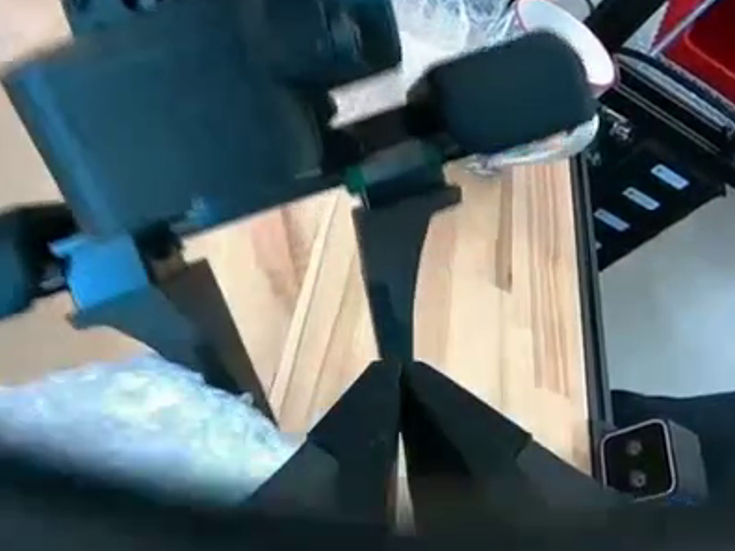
What's the distance from my viewpoint to the surface at column 435, row 338?
(A) 0.36 m
(B) 0.25 m
Answer:
A
the surface at column 678, row 36 vs the surface at column 639, row 345, which is further away
(A) the surface at column 639, row 345
(B) the surface at column 678, row 36
Answer:
B
What's the camera depth reading for the surface at column 721, row 271?
(A) 1.13 m
(B) 2.20 m
Answer:
B
please estimate depth for the surface at column 459, row 423
(A) 0.08 m
(B) 0.16 m
Answer:
A
Is the surface at column 708, row 19 less than 0.9 m away from where the picture was taken?
(A) No
(B) Yes
Answer:
A
